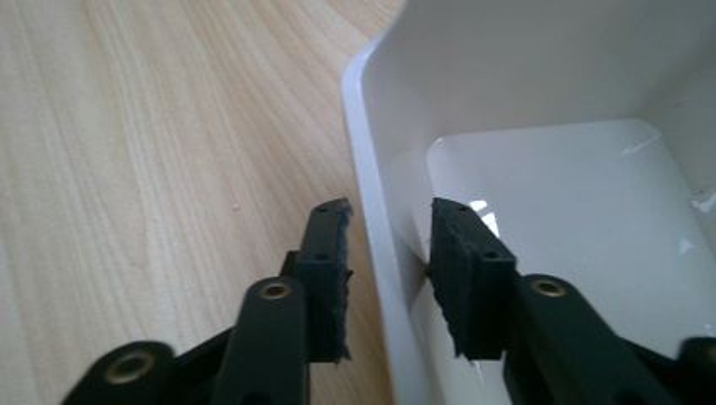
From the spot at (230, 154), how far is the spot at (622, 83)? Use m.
0.175 m
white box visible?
yes
